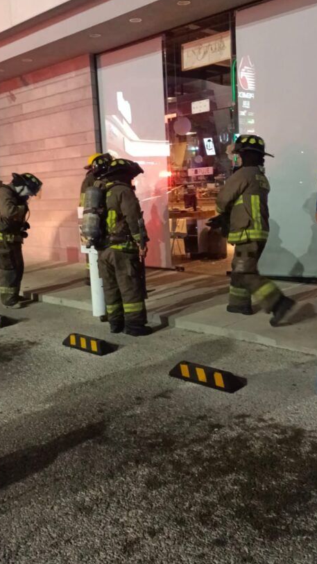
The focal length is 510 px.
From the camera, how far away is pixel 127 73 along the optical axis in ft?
31.0

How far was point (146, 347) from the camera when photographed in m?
5.49

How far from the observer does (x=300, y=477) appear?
300cm

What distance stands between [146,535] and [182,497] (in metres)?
0.36

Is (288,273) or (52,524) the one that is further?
(288,273)

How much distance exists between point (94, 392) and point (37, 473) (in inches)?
48.0

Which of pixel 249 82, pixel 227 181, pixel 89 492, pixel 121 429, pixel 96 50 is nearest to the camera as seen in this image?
pixel 89 492

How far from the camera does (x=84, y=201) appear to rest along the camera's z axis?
18.3 ft

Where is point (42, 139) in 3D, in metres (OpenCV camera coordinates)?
(-2.55, -3.15, 10.99)

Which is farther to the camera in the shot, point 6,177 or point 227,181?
point 6,177

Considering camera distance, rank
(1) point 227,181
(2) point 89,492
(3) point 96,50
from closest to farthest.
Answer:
(2) point 89,492 < (1) point 227,181 < (3) point 96,50

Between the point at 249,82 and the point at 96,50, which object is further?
the point at 96,50

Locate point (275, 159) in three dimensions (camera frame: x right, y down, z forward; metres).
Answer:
(1.79, -1.88, 7.77)

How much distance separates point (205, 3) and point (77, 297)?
4810 mm

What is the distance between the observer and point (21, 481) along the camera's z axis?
3107 millimetres

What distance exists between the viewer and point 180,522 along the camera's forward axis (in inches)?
105

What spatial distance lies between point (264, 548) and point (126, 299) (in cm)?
356

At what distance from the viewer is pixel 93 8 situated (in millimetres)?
7922

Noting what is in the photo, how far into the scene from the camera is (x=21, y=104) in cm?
1147

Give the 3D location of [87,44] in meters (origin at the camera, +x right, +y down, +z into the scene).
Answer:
(-1.30, -4.36, 9.08)

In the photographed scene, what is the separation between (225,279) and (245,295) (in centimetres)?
226

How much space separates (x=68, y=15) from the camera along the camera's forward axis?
8375 millimetres

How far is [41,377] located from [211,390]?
1631mm
